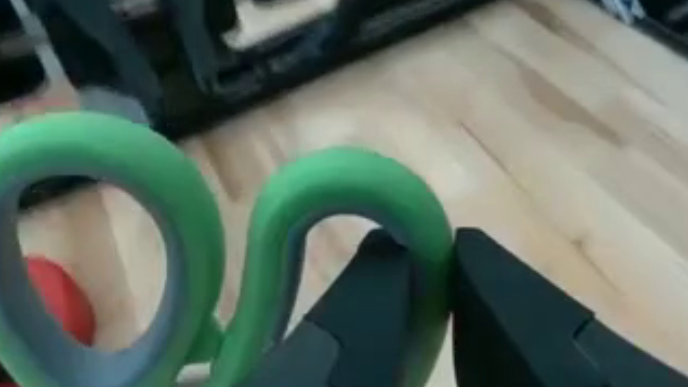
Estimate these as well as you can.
Q: How far from the camera would you say the spot at pixel (202, 234) is?
A: about 4.2 in
Q: Determine whether the spot at pixel (5, 264) is positioned at a distance of less than 3 in from the camera. True or false?
A: false
Q: How far is the spot at pixel (275, 33) from where the picture was taken?
A: about 24.7 in
Q: Give me the depth of the spot at pixel (362, 366).
A: about 2.6 in
